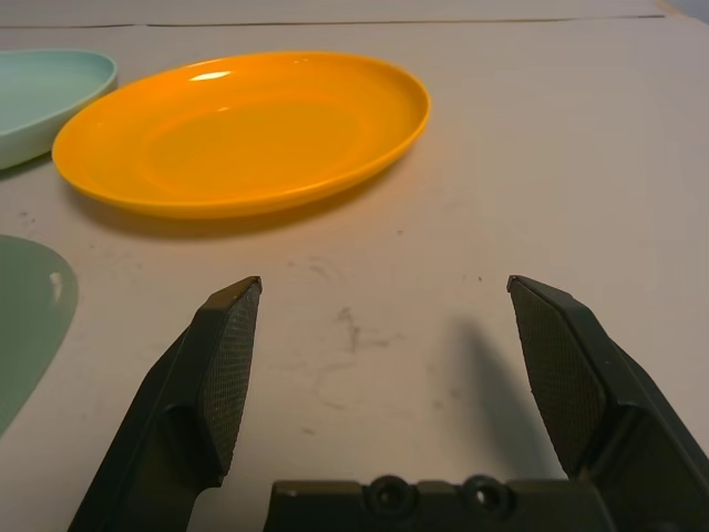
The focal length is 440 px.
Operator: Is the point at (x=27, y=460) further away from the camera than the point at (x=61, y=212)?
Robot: No
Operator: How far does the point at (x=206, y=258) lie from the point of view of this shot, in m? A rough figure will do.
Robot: 0.21 m
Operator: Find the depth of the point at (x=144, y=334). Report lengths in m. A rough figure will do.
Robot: 0.17 m
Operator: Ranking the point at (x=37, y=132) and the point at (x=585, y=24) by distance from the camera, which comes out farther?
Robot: The point at (x=585, y=24)
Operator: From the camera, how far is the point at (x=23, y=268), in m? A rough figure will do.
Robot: 0.20 m
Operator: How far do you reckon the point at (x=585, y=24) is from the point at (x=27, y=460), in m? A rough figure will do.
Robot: 0.51 m
